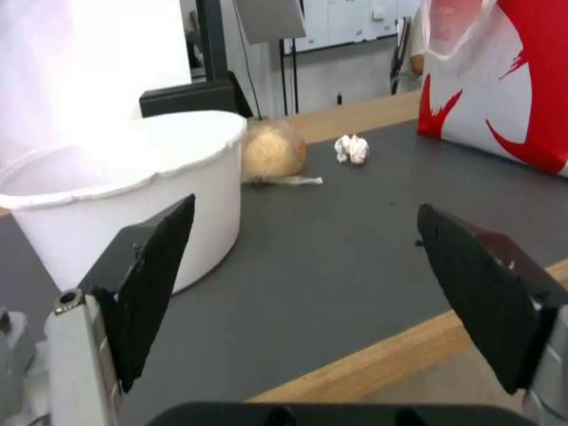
Check: the bowl located at (127, 187) nearer than 0.09 meters to camera? Return a boolean. -> False
Check: the surface at (123, 268) nearer than 0.2 meters to camera? Return a boolean. -> True
Check: the surface at (478, 38) nearer than 0.8 meters to camera? Return a boolean. -> True
Check: the surface at (555, 160) nearer than 0.14 meters to camera? Return a boolean. -> False
Check: the surface at (124, 346) nearer than 0.12 meters to camera? Return a boolean. -> True
